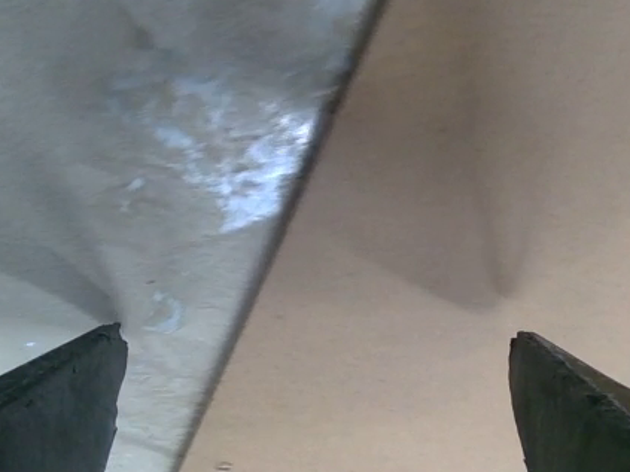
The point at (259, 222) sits 13.3 centimetres from the camera.
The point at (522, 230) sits 14.2 centimetres from the camera.
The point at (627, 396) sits 9.9 centimetres from the camera.
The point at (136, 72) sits 10.8 centimetres from the camera.
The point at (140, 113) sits 11.3 centimetres from the camera.
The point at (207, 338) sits 15.8 centimetres from the camera.
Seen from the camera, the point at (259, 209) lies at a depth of 13.1 centimetres.
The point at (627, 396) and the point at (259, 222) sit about 7.5 centimetres from each other.
